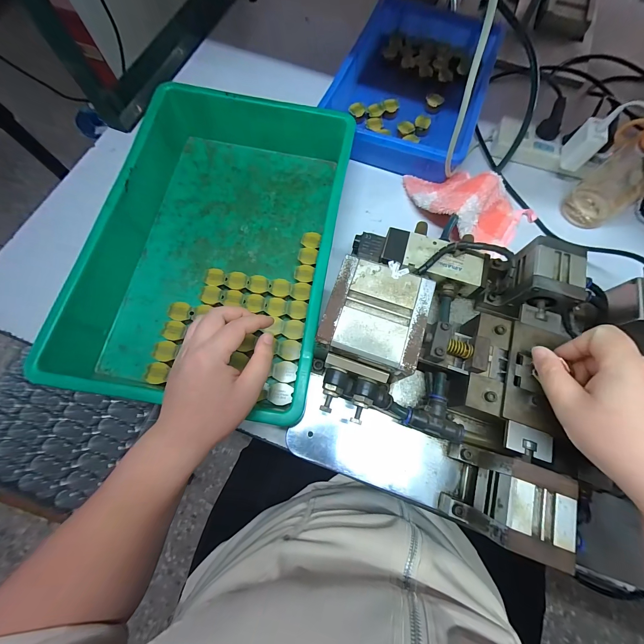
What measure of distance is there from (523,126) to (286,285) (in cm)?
48.5

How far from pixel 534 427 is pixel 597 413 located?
6.5 cm

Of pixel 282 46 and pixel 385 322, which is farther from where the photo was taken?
pixel 282 46

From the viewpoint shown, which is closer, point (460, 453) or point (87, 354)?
point (460, 453)

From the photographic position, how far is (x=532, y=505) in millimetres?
218

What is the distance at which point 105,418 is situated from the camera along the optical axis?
52.1cm

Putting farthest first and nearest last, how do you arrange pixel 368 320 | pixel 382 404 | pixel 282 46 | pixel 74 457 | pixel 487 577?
pixel 282 46 → pixel 74 457 → pixel 487 577 → pixel 382 404 → pixel 368 320

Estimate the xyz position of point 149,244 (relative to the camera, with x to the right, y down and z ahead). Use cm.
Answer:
(-25.4, -11.5, 41.0)

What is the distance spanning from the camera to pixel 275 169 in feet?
1.52

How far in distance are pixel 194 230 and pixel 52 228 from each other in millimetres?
279

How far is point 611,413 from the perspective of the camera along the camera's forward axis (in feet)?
0.64

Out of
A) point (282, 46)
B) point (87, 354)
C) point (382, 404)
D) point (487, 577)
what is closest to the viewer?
point (382, 404)

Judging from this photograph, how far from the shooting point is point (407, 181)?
0.47 m

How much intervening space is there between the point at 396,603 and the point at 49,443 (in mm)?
610

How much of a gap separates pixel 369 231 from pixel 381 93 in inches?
12.40

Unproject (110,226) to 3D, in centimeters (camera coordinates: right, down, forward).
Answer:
(-26.3, -11.8, 34.5)

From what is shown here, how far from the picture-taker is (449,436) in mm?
273

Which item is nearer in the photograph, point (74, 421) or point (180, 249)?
point (180, 249)

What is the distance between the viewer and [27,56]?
833 millimetres

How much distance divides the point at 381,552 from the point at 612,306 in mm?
358

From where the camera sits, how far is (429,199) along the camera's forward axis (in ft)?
1.40

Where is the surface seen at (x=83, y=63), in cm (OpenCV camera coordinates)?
(-39.6, -43.0, 46.2)

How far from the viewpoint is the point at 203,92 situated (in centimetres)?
40.2
